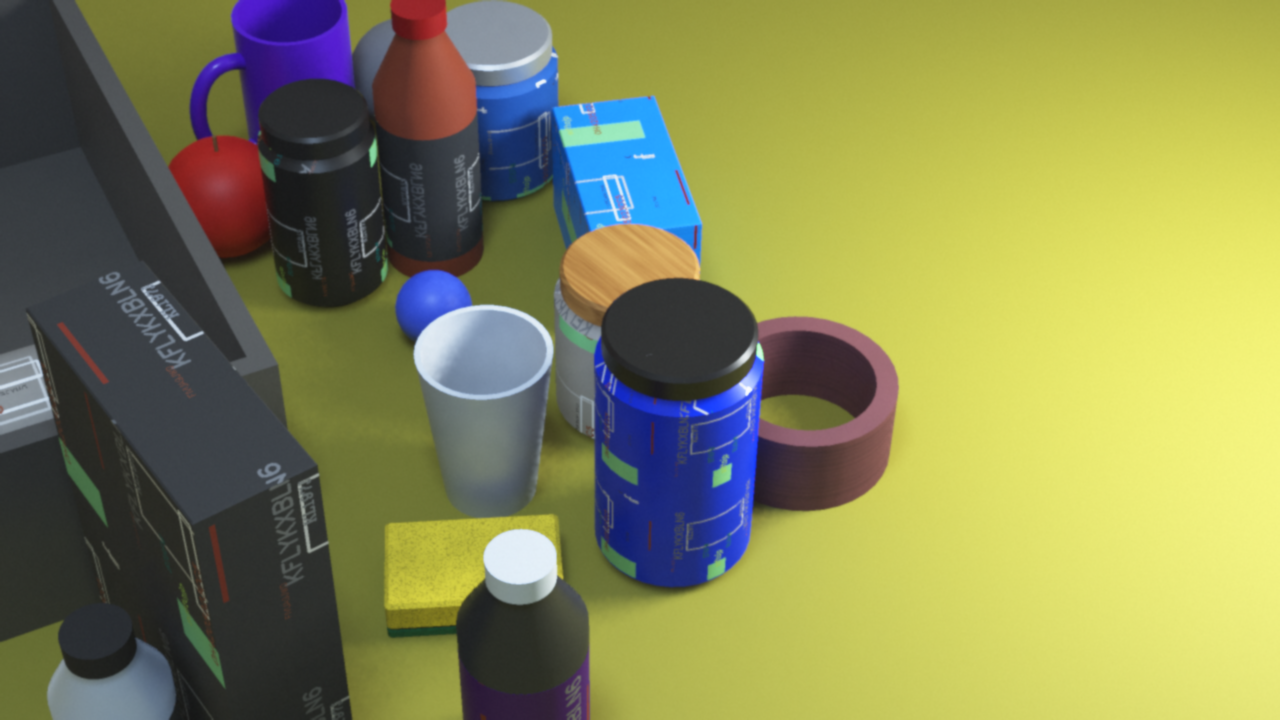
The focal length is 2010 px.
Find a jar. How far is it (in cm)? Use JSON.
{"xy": [322, 192], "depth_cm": 109.3}
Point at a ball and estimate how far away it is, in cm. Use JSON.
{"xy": [428, 300], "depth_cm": 110.5}
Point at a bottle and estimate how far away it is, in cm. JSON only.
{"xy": [523, 637], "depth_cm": 84.1}
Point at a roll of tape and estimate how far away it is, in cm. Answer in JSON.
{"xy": [838, 381], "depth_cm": 109.2}
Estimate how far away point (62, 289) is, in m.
1.16
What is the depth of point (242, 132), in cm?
127.9
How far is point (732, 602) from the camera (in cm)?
100.0
